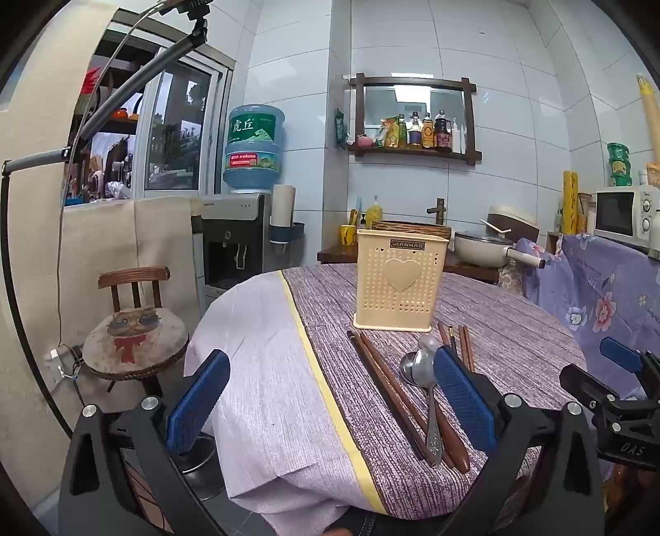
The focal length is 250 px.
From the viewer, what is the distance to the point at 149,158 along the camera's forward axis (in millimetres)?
740

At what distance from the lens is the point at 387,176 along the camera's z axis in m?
1.362

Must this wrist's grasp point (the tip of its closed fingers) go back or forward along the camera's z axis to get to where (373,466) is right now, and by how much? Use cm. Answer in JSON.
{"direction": "forward", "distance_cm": 2.7}

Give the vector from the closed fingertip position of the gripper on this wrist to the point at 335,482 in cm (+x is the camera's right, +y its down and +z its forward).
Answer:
(0.3, 12.3, 1.6)

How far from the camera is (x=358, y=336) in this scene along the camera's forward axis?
1.208 ft

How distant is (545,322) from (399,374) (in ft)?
1.361

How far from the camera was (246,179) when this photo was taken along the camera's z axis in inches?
38.23

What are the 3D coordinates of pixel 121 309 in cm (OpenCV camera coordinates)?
(-69.7, 10.7, 62.6)

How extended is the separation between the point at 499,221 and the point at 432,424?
1.173m

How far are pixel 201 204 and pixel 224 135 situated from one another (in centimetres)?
39.8

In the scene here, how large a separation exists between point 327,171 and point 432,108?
798 mm

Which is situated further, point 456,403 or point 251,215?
point 251,215

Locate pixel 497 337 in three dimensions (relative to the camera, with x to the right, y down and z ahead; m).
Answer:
(0.291, 0.106, 0.364)

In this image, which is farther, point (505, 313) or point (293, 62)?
point (293, 62)

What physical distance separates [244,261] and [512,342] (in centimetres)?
95.9

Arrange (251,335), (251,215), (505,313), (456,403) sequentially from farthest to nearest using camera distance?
(251,215) → (505,313) → (251,335) → (456,403)

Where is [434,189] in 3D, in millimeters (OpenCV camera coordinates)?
(589, -498, 1295)

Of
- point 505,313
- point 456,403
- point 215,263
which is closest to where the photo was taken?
point 456,403

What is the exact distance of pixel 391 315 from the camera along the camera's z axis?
396 mm

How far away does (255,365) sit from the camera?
0.291 meters

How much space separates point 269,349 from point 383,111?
4.913ft

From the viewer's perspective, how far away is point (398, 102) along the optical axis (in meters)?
1.221

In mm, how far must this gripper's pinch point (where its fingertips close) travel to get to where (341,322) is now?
299

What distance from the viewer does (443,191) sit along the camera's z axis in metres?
1.281

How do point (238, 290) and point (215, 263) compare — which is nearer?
point (238, 290)

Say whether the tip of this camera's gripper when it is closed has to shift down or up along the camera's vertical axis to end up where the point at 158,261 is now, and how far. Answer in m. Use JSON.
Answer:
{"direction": "up", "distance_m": 0.097}

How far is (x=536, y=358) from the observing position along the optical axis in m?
0.284
